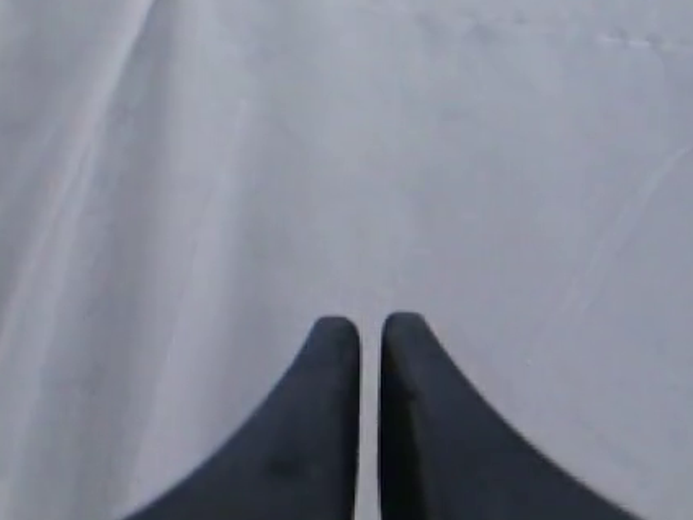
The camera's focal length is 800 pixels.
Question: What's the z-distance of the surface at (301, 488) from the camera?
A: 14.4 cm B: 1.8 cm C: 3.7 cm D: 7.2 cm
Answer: D

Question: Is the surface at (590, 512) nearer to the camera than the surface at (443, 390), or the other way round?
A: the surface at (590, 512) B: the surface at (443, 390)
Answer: A

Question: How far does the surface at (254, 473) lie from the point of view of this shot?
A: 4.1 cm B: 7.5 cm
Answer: B

